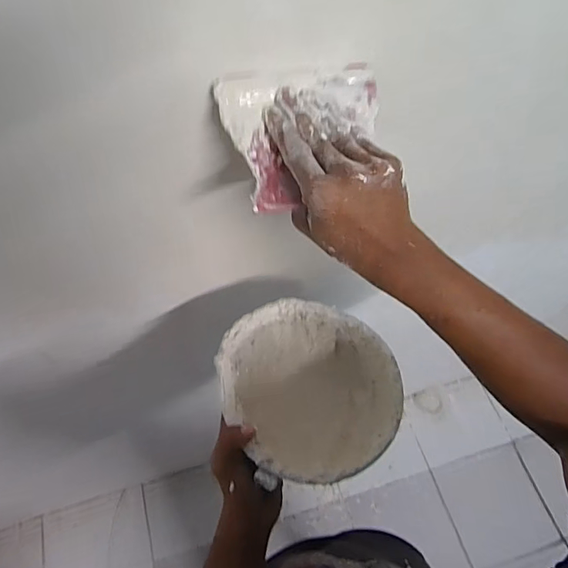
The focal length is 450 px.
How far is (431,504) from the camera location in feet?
4.434

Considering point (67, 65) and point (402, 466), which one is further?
point (402, 466)

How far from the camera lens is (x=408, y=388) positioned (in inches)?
59.13

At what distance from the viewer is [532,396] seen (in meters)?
0.355

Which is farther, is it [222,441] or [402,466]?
[402,466]

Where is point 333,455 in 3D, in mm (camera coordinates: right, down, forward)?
(54, 190, 494)

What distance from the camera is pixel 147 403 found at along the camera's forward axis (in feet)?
4.208

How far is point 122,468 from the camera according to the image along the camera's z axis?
4.329 ft

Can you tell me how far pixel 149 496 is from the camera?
51.78 inches

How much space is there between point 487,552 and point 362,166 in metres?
1.412

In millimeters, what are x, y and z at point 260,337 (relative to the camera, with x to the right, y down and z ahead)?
(-28, 65, 536)

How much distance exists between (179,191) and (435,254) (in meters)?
0.234

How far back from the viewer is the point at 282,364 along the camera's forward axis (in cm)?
53.4

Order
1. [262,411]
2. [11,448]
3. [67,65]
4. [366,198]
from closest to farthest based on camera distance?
[366,198]
[67,65]
[262,411]
[11,448]

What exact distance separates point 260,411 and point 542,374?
0.289 meters

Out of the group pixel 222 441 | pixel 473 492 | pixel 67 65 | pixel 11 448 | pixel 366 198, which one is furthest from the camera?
pixel 473 492

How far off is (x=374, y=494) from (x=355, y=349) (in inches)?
39.24

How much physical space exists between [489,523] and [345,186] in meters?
1.395

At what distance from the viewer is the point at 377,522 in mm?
1326

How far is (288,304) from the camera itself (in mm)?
501

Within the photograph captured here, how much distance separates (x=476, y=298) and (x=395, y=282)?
0.208 ft

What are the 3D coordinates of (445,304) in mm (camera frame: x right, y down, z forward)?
(122, 15, 341)

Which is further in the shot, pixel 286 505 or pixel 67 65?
pixel 286 505
